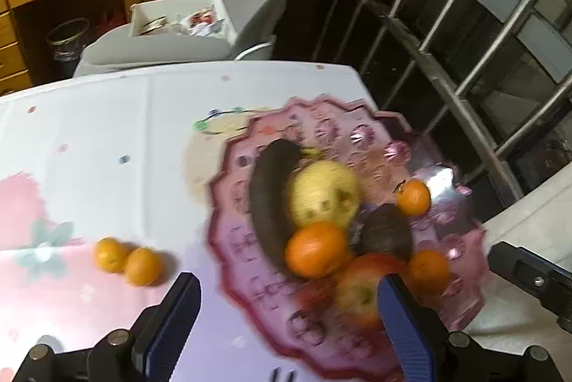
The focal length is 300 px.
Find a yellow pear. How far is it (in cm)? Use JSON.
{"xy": [326, 191], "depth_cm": 25.1}
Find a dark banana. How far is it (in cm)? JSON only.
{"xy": [269, 197], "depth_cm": 24.2}
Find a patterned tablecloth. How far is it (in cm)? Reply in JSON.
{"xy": [67, 162], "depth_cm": 27.7}
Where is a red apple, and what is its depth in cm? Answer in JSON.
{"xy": [358, 292], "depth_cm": 21.3}
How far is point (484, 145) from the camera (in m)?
0.361
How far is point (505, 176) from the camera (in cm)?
33.5
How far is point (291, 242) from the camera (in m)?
0.228
